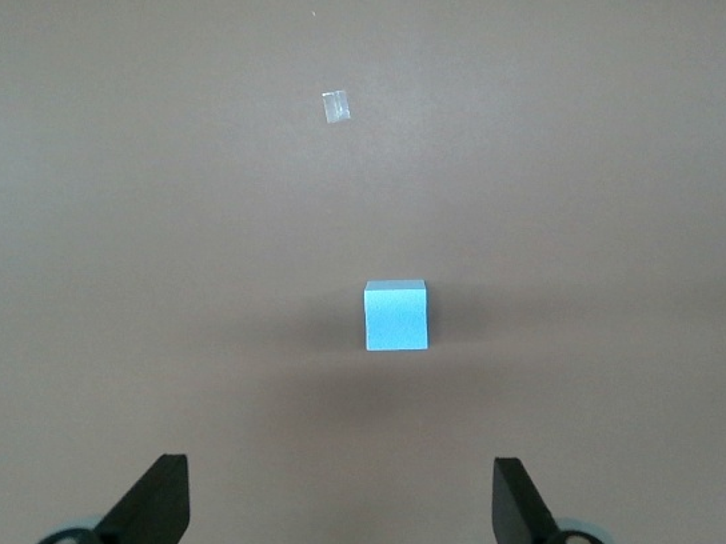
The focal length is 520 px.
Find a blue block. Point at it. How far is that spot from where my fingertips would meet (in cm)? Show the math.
Where the fingertips would meet: pixel (342, 467), depth ≈ 16.4 cm
Blue block: pixel (395, 303), depth ≈ 50.1 cm
Forward = object depth - fingertip depth = 50.1 - 16.4 = 33.7 cm
Right of the fingertips ≈ 3.0 cm
Down from the fingertips ≈ -3.2 cm
Straight-line distance = √(forward² + right² + down²) = √(33.7² + 3.0² + (-3.2)²) = 34.0 cm
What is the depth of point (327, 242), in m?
0.55
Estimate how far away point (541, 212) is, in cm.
54.2
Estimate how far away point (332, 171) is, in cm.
54.1
